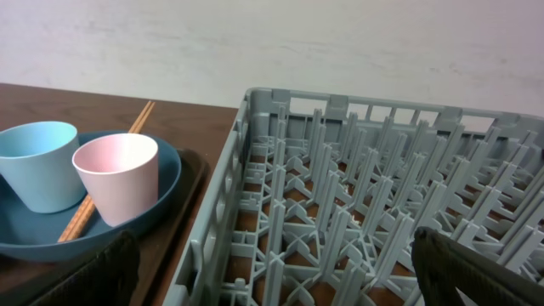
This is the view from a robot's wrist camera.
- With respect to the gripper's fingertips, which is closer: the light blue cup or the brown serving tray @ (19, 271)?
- the brown serving tray
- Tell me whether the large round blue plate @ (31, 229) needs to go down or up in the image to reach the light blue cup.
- up
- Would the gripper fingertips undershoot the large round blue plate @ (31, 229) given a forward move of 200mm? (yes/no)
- no
